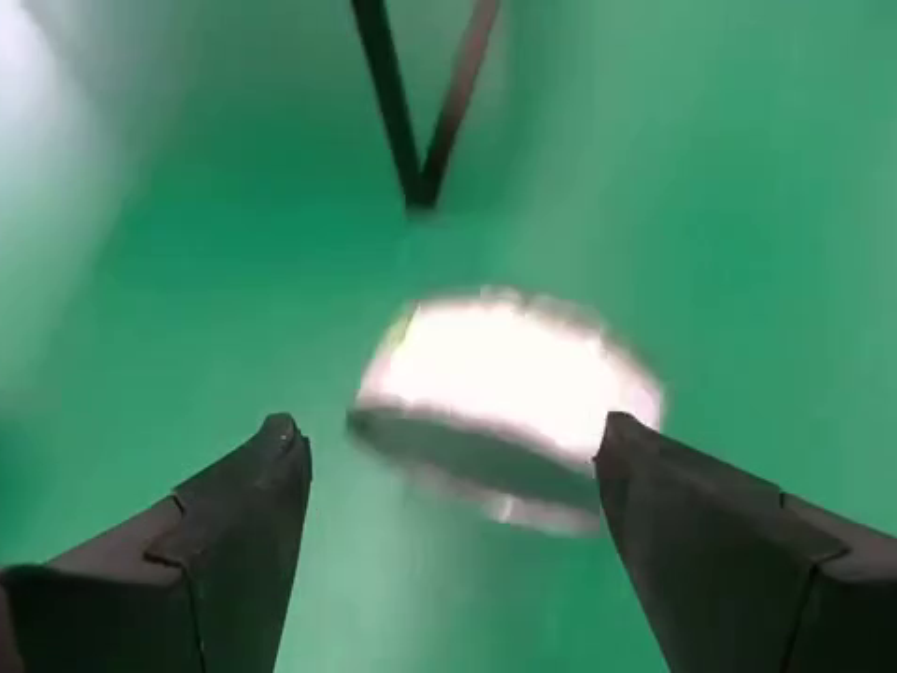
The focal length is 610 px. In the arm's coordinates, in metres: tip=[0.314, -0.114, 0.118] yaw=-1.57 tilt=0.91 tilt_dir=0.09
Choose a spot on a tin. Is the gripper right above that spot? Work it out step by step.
Tin: pixel (503, 404)
Going straight down, the gripper lands at: (466, 572)
Offset right in the image ≈ 0.012 m
Offset up in the image ≈ 0.018 m
Image right, in the arm's axes = (cos(yaw), sin(yaw)) = (cos(-1.57), sin(-1.57)) = (0.001, -1.000)
Image up, in the arm's axes = (-sin(yaw), cos(yaw)) = (1.000, 0.001)
Move = offset right × image right + offset up × image up = 0.012 × (0.001, -1.000) + 0.018 × (1.000, 0.001) = (0.018, -0.012) m
Goal = tip + move = (0.314, -0.114) + (0.018, -0.012) = (0.332, -0.126) m
Distance to move = √(0.018² + (-0.012)²) = 0.022 m
Lined up (within 0.02 m)? 0.022 ≥ 0.02, so no
